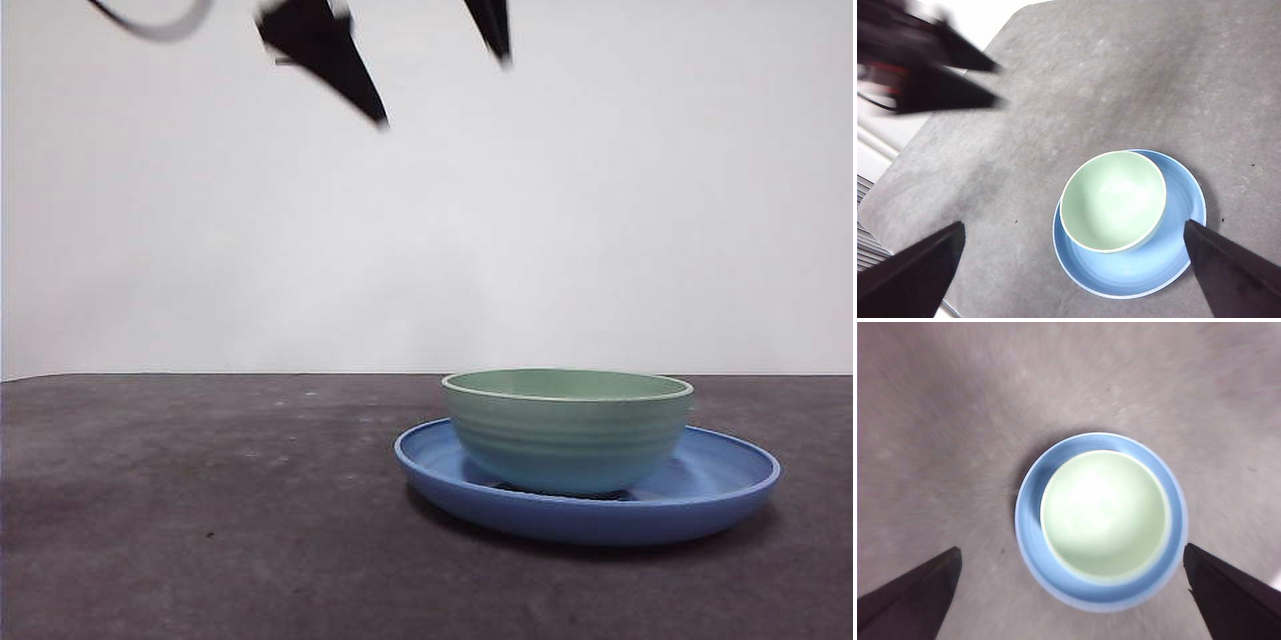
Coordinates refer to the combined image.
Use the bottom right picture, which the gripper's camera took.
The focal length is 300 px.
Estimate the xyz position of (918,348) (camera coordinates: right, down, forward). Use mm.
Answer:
(-188, -161, 365)

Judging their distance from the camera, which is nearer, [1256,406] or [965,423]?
[965,423]

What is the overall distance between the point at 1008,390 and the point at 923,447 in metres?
0.12

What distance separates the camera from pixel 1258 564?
39.4cm

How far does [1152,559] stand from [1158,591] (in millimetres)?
74

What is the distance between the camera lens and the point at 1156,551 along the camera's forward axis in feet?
1.04

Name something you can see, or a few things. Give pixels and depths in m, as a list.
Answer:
- bowl (1103,514): 0.362 m
- plate (1030,522): 0.342 m

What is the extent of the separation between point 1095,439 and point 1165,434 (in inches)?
4.17

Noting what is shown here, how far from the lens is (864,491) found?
328 mm

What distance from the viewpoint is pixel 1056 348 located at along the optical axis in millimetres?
397

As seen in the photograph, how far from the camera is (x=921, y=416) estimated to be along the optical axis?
1.158 feet

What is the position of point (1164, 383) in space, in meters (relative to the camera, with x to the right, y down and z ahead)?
(0.125, -0.135, 0.417)

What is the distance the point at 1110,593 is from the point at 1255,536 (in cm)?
21.5

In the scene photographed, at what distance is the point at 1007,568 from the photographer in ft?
1.11

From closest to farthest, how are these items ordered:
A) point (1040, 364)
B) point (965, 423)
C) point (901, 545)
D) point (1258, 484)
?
point (901, 545), point (965, 423), point (1040, 364), point (1258, 484)

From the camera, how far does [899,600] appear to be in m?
0.09

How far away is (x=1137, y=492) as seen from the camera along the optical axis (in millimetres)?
346

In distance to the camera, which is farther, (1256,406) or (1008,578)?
(1256,406)
